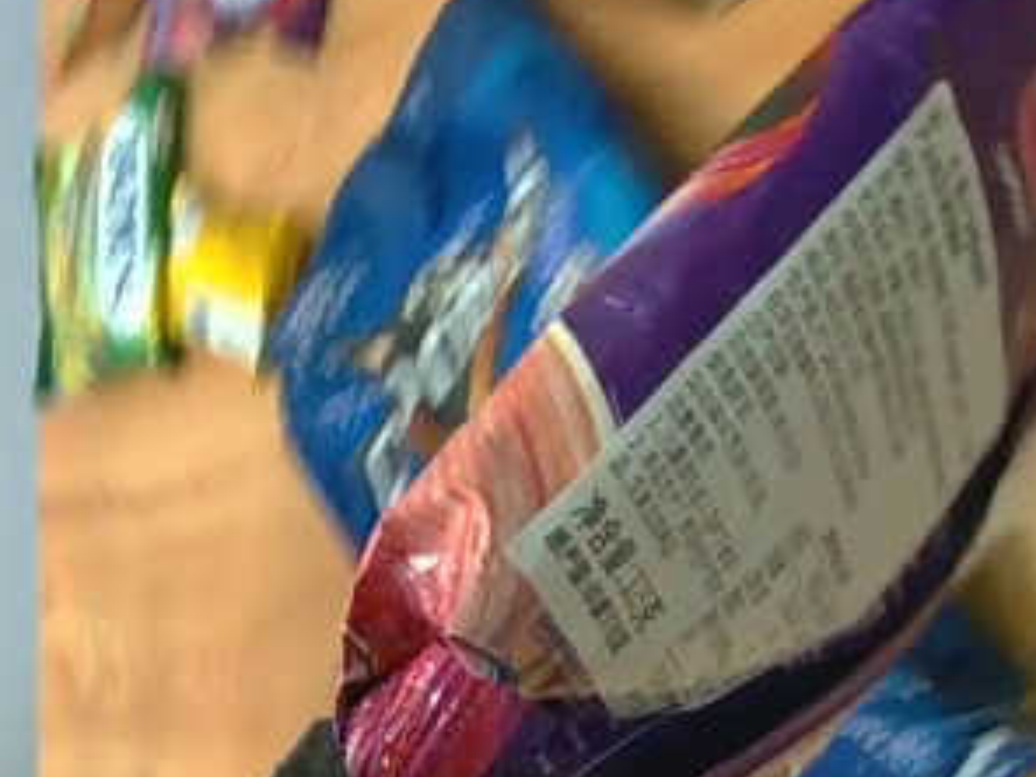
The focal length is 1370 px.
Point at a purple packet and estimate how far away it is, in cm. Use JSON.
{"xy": [705, 512], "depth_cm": 13.0}
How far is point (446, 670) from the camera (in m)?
0.118
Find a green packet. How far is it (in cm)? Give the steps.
Position in the image: (106, 180)
Edges: (110, 117), (110, 376)
Size in pixels = 376 - 117 = 259 px
Actual size ≈ 12.0 cm
Depth = focal length · actual size / size in pixels = 1370 · 12.0 / 259 = 63.5 cm
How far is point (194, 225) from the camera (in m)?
0.567
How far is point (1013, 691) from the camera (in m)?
0.260
